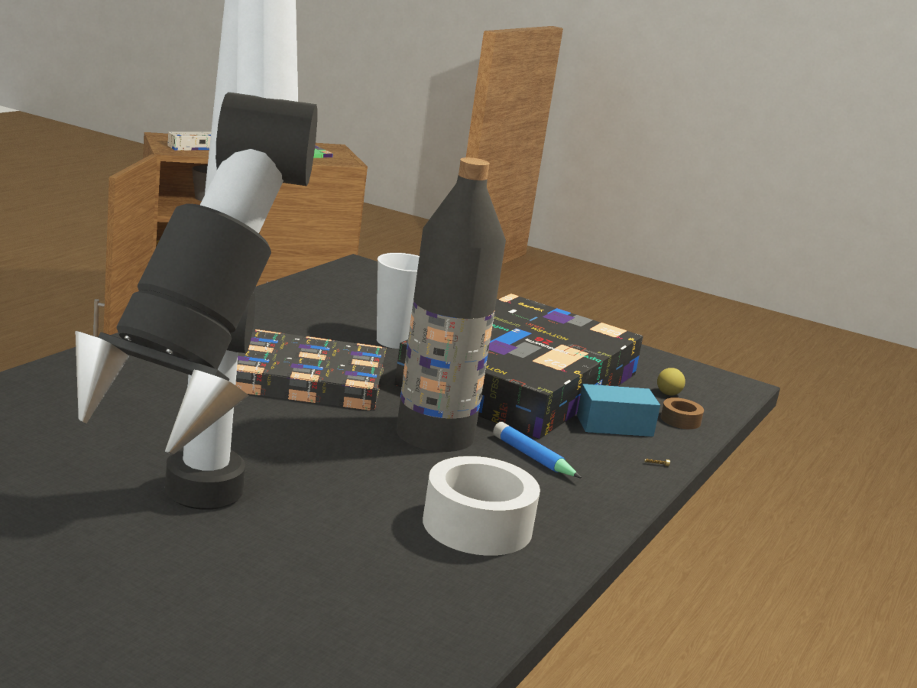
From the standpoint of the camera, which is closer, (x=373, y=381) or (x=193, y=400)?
(x=193, y=400)

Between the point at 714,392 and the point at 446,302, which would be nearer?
the point at 446,302

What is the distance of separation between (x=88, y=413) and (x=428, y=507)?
1.408 ft

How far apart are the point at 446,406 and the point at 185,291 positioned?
56.0 cm

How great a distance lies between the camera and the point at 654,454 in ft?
4.54

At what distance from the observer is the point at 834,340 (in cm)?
465.5

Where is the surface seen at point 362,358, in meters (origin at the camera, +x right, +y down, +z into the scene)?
(-0.115, 0.017, 1.458)

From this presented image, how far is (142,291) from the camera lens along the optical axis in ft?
2.55

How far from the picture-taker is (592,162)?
5.06m

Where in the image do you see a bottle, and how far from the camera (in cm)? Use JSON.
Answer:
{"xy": [452, 316], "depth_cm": 125.7}

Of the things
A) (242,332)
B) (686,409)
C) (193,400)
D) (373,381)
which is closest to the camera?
(193,400)

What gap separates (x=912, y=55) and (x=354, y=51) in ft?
7.69

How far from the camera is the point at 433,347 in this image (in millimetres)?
1273

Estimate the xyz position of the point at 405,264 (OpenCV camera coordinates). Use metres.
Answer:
(-0.070, -0.105, 1.595)

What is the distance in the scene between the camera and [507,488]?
3.908 feet

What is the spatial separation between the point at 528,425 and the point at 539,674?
3.884ft

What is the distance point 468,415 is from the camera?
1313 millimetres

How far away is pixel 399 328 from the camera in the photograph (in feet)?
5.13
